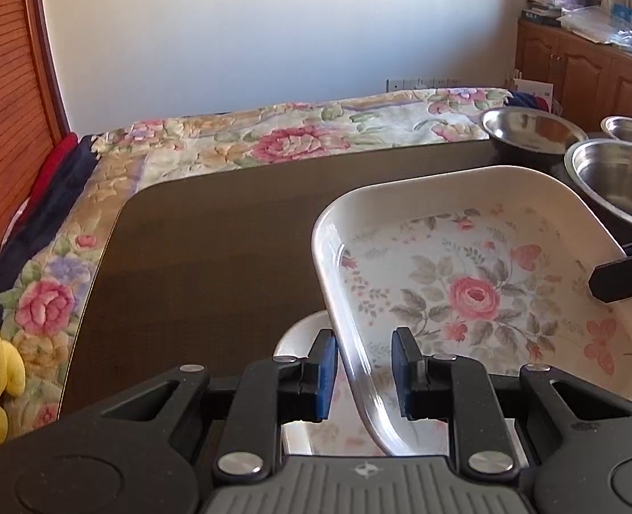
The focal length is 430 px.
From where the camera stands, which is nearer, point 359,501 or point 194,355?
point 359,501

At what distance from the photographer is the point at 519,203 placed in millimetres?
210

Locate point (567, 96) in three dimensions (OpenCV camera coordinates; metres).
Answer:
(1.186, -0.771, 1.658)

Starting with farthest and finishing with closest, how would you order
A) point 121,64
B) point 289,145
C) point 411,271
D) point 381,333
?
point 121,64, point 289,145, point 411,271, point 381,333

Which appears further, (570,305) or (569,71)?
(569,71)

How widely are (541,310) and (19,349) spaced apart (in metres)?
0.708

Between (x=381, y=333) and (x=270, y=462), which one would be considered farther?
(x=381, y=333)

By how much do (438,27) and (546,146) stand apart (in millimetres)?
1838

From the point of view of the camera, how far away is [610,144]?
33.4cm

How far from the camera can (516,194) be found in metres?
0.211

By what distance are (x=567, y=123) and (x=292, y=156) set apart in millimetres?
755

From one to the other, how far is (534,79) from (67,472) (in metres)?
2.401

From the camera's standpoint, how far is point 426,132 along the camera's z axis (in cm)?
114.9

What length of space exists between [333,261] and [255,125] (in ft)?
3.872

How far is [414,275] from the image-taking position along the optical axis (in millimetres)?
201

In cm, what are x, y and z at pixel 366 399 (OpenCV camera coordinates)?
(1.7, 5.1, 14.6)

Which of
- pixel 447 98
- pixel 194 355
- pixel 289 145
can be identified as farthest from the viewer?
pixel 447 98

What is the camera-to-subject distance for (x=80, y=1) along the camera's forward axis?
1.573m

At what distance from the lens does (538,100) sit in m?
1.315

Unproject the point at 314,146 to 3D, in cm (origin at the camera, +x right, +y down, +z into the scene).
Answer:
(-0.7, -30.0, 112.8)

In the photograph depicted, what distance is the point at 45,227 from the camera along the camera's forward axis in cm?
80.0

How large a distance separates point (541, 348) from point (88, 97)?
2.326 m

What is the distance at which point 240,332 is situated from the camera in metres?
0.282
